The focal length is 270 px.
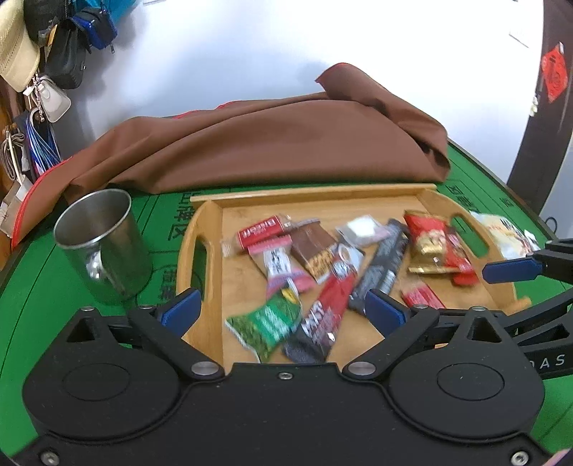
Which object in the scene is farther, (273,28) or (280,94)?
(280,94)

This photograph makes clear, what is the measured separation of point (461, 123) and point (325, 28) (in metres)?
0.699

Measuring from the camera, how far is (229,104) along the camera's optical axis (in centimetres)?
66.8

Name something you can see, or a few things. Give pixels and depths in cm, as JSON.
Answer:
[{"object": "red-and-black stick", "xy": [322, 322], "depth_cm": 21.0}, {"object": "green packet", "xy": [265, 322], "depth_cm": 19.9}, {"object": "red-and-gold bag", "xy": [430, 243], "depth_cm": 25.9}, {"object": "black stick", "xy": [385, 265], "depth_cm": 26.1}, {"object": "steel mug", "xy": [104, 243], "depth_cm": 19.1}, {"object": "white-and-yellow packet", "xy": [509, 232], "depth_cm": 30.2}]

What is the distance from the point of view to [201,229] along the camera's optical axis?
0.281 meters

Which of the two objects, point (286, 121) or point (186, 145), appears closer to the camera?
point (186, 145)

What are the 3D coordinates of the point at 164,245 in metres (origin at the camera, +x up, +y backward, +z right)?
(-0.025, -0.309, -0.151)

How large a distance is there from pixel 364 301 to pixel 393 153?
0.310m

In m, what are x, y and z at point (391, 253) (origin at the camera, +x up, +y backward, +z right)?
(-0.031, -0.273, 0.116)

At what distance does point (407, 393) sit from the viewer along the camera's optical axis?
0.154 feet

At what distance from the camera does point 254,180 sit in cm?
40.2

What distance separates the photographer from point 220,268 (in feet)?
0.881

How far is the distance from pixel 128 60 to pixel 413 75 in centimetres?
101.8

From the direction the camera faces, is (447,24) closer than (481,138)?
Yes

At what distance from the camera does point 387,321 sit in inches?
4.29

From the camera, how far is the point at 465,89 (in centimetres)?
81.1

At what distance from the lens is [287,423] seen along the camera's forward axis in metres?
0.043

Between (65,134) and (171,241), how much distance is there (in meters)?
0.982
